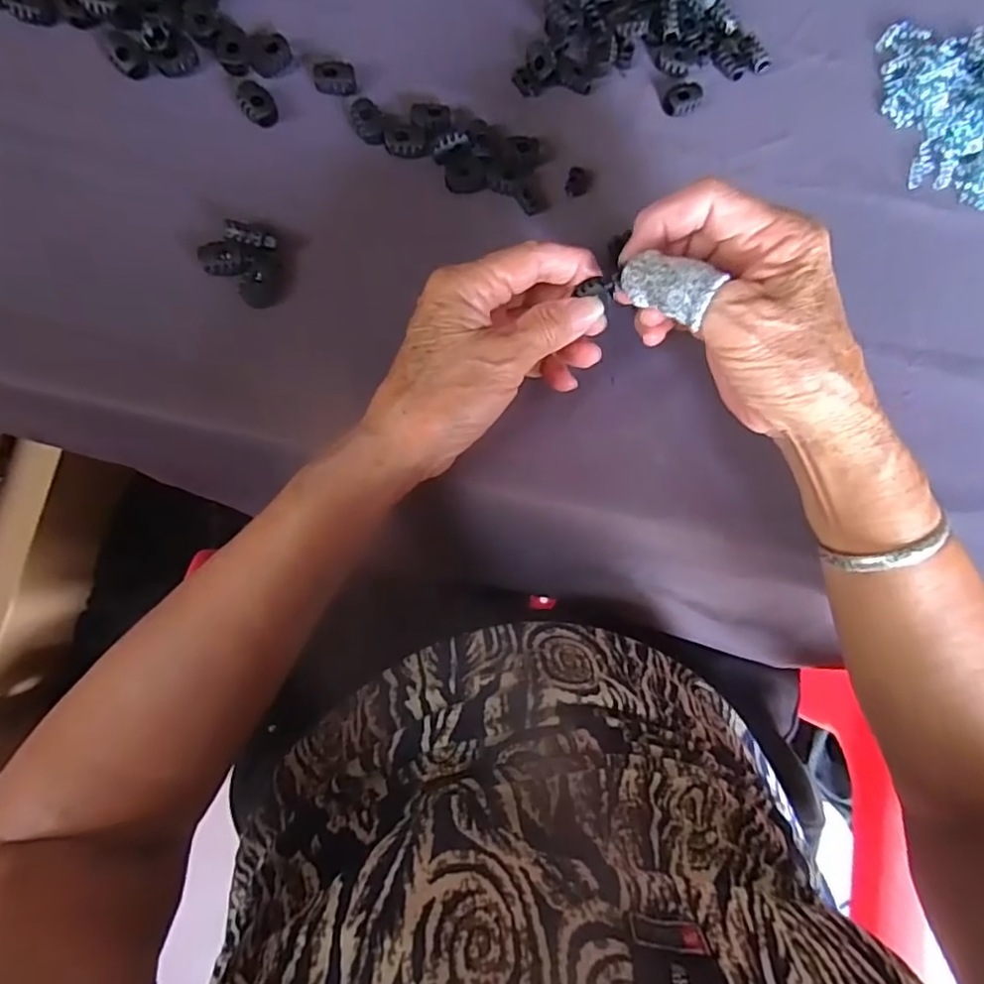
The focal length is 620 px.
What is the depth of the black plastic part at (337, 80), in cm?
33.9
